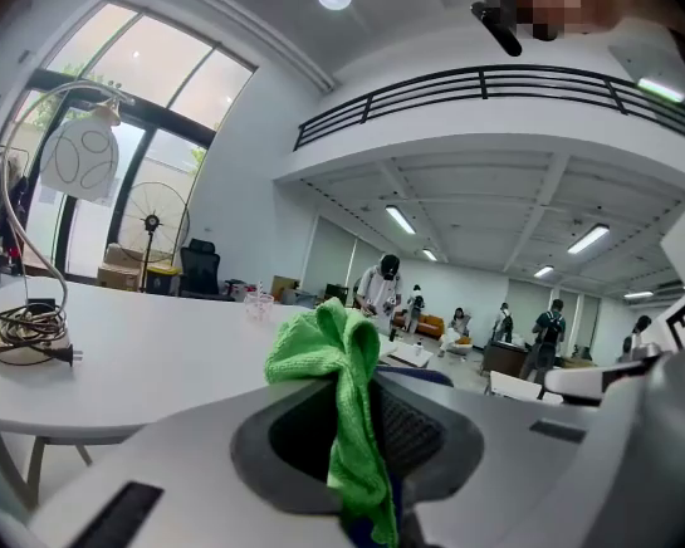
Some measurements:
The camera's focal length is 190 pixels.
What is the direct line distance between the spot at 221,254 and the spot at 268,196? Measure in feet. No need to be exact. 4
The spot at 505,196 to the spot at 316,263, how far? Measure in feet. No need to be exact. 12
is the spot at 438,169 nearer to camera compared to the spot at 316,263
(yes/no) yes
